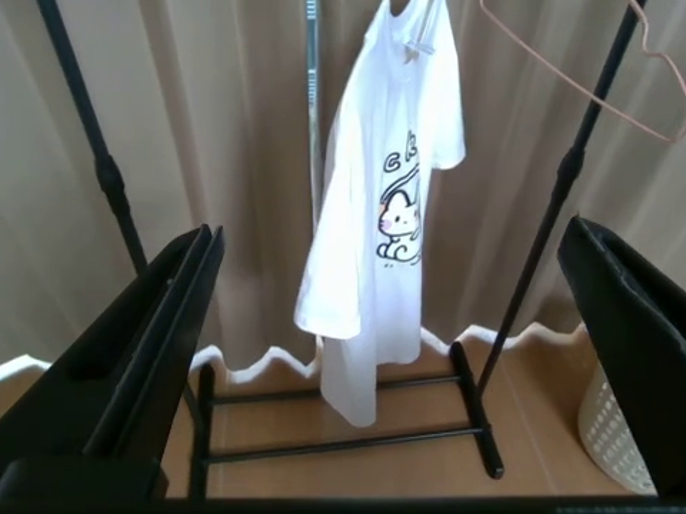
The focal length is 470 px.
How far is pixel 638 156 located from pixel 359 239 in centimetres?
84.7

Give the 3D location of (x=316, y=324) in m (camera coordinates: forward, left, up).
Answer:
(0.572, 0.031, -0.083)

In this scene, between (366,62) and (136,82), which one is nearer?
(366,62)

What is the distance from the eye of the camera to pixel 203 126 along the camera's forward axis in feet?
2.731

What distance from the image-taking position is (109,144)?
0.863 m

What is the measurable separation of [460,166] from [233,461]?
0.940m

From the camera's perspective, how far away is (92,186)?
3.047 ft

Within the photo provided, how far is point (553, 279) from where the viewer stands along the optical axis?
1343mm

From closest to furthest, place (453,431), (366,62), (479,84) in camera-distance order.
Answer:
1. (366,62)
2. (479,84)
3. (453,431)

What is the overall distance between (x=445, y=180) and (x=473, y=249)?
0.656 ft

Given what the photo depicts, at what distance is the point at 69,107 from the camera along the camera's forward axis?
806 millimetres

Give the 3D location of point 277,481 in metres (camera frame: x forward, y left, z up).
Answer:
(1.197, 0.165, -0.577)

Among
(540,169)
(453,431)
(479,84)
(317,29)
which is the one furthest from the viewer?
(453,431)

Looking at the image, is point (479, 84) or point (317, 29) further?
point (479, 84)

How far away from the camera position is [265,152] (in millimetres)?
933

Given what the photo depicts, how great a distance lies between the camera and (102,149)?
64.5cm

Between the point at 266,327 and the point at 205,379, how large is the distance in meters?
0.245

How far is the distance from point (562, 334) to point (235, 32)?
132.8 cm

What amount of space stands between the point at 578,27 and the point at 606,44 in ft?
0.209

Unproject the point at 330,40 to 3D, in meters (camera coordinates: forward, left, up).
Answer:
(0.750, 0.019, 0.348)

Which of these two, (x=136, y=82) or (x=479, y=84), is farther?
(x=479, y=84)

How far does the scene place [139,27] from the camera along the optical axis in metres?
0.723

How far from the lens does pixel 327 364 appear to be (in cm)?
84.1
